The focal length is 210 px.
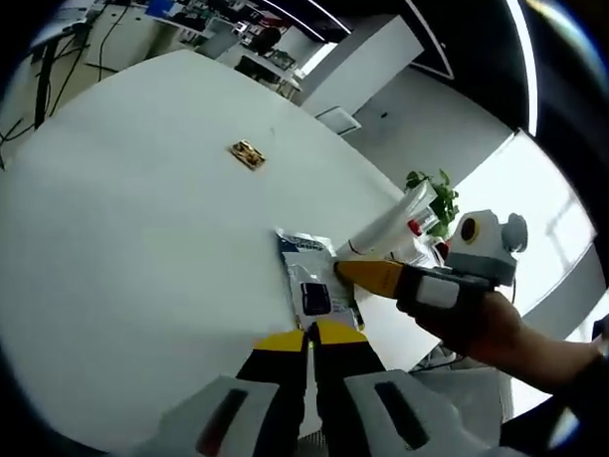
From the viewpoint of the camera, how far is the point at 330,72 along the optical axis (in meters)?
2.185

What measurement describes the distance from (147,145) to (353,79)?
2973 mm

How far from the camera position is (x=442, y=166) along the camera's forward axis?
2.239 meters

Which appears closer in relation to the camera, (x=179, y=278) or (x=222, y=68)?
(x=179, y=278)

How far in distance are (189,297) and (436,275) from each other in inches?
7.86

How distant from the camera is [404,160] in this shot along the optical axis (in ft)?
8.705

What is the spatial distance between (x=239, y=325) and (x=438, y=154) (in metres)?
3.019

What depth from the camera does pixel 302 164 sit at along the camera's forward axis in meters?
0.496

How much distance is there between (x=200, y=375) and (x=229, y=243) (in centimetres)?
14.1

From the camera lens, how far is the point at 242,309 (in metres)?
0.183

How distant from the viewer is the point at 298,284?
14.6 centimetres

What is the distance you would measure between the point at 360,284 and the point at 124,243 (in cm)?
20.3

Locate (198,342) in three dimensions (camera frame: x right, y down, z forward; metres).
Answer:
(-0.085, 0.092, 0.135)

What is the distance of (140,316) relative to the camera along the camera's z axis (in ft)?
0.374

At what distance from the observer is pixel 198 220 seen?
0.684 feet

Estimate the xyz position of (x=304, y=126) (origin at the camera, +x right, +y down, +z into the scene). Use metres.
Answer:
(0.002, -0.410, 0.781)

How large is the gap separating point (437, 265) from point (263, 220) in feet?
3.643

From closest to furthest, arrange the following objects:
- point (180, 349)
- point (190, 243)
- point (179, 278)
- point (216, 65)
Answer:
point (180, 349), point (179, 278), point (190, 243), point (216, 65)

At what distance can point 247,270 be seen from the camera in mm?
215

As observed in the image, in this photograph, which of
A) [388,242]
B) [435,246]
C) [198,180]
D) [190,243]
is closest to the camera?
[190,243]

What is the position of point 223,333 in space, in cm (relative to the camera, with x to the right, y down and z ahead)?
(-7.0, 9.0, 15.6)

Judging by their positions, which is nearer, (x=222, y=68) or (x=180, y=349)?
(x=180, y=349)

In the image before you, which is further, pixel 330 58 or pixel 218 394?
pixel 330 58
